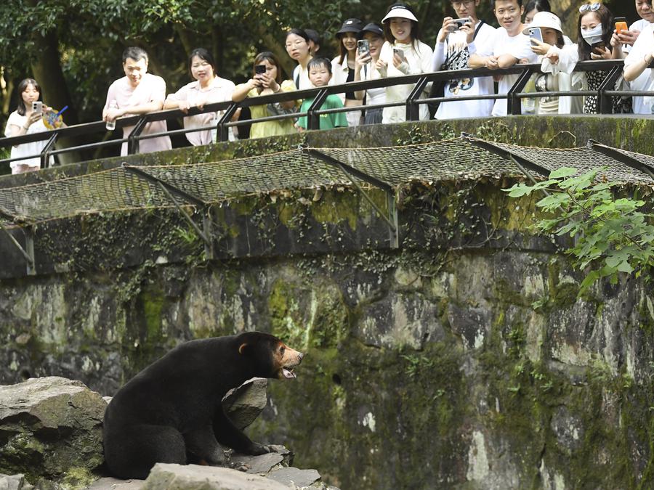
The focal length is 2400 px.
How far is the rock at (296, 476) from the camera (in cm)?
1526.6
